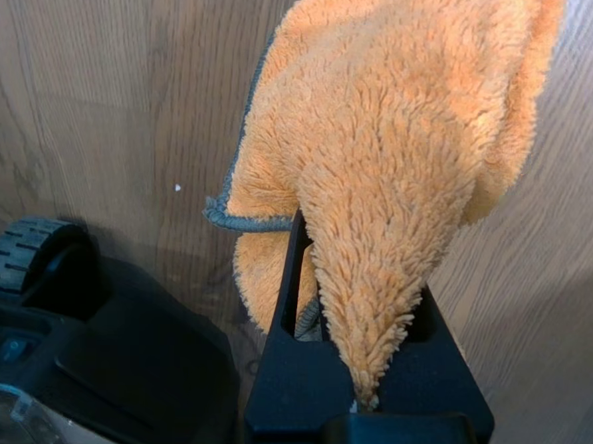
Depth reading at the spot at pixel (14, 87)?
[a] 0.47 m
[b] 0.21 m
a
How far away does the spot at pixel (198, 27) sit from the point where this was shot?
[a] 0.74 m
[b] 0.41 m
b
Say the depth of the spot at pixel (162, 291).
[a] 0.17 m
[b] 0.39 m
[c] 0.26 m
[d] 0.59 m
d
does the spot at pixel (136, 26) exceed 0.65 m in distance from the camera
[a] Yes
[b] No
b
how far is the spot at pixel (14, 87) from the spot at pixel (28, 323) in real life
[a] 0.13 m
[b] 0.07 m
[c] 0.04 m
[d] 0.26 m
d
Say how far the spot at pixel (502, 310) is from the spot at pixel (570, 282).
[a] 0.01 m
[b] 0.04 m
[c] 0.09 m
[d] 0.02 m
c
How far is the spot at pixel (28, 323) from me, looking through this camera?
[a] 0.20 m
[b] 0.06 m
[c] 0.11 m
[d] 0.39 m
d
